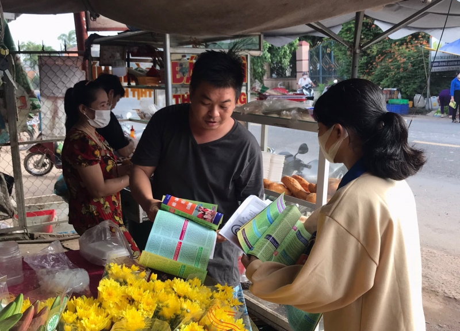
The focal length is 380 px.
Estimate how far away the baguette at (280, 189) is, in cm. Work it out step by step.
Edge pixels: (267, 185), (291, 193)
Real size ≈ 17.2 cm
Size in the image = sqrt((291 - 267)^2 + (193 - 185)^2) = 25 px
Depth = focal length * real size / size in the image = 380 * 17.2 / 25 = 261.4 cm
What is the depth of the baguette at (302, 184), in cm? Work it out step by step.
Edge pixels: (292, 175), (309, 192)
Real size ≈ 17.2 cm
Size in the image = sqrt((309 - 292)^2 + (192 - 175)^2) = 24 px
Depth = focal length * real size / size in the image = 380 * 17.2 / 24 = 272.3 cm
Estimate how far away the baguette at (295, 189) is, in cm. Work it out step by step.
Edge pixels: (283, 176), (305, 199)
Real size ≈ 21.5 cm
Size in the image = sqrt((305 - 283)^2 + (199 - 176)^2) = 32 px
Depth = focal length * real size / size in the image = 380 * 21.5 / 32 = 255.3 cm
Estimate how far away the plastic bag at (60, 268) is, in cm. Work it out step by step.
Edge pixels: (51, 243), (81, 294)
Real size ≈ 21.3 cm
Size in the image = sqrt((81 - 51)^2 + (294 - 243)^2) = 59 px
Depth = focal length * real size / size in the image = 380 * 21.3 / 59 = 137.2 cm
